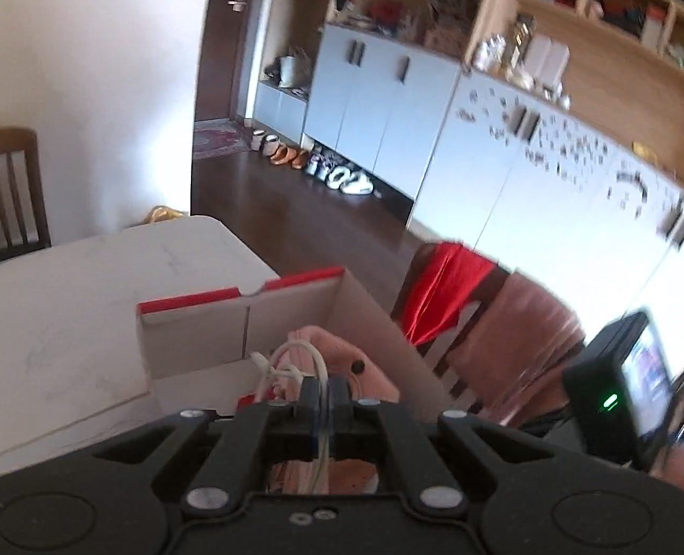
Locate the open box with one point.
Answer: (249, 324)
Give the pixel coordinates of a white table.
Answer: (42, 327)
